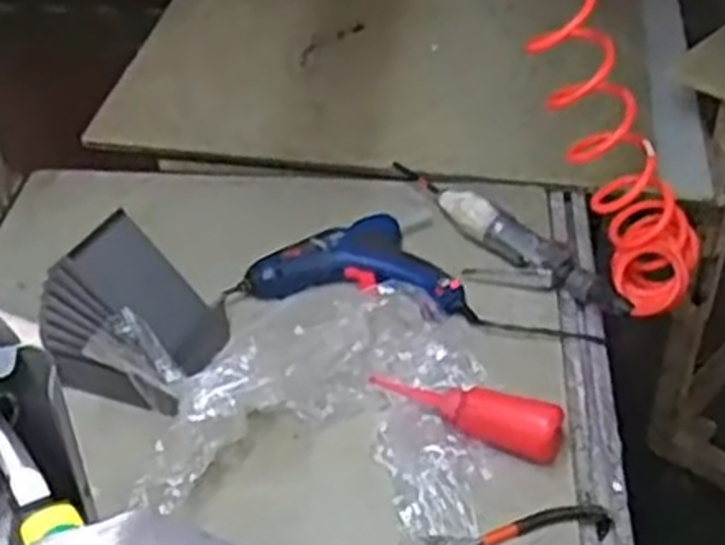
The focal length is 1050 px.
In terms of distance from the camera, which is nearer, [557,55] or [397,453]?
[397,453]

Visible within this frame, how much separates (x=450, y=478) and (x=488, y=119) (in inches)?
27.20

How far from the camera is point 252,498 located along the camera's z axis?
87.4cm

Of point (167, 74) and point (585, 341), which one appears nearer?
point (585, 341)

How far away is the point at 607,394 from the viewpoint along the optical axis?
0.977 metres

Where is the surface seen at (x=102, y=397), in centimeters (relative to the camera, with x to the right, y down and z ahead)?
(-23.9, 11.5, 96.7)

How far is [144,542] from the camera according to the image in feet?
0.766

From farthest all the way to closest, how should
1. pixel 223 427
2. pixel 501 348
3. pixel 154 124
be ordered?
pixel 154 124 → pixel 501 348 → pixel 223 427

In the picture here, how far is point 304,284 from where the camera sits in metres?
1.090

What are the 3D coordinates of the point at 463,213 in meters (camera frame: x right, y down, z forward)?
(0.112, -0.066, 1.162)

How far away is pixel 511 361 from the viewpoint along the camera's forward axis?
3.279 feet

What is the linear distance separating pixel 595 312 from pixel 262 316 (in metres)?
0.335

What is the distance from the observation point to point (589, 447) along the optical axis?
36.55 inches

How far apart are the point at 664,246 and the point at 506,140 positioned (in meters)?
0.398

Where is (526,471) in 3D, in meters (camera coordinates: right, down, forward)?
(0.141, 0.171, 0.892)

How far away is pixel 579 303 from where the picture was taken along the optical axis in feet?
3.500

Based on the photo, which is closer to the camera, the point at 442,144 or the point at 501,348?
the point at 501,348

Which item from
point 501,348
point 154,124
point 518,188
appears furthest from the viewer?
point 154,124

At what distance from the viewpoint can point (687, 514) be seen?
1.775 m

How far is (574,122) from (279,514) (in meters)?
0.733

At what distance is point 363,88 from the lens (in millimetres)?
1517

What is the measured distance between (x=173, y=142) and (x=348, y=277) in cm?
39.9

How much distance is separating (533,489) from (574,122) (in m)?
0.637
